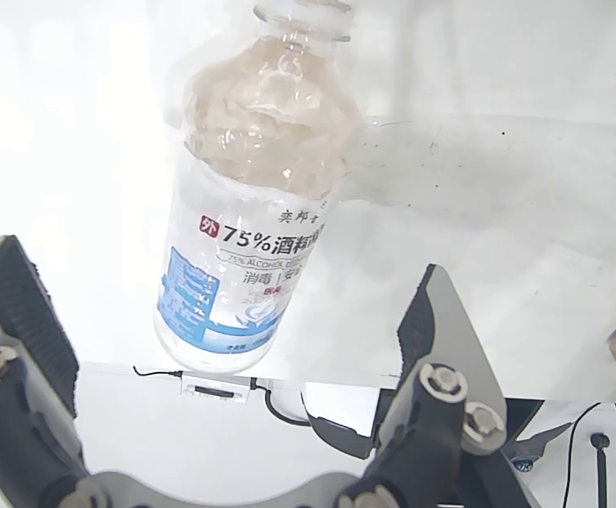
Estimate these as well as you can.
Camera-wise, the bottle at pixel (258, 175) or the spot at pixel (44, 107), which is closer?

bottle at pixel (258, 175)

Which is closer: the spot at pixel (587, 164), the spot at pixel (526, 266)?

spot at pixel (587, 164)

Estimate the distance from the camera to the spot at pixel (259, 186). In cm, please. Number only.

12.5

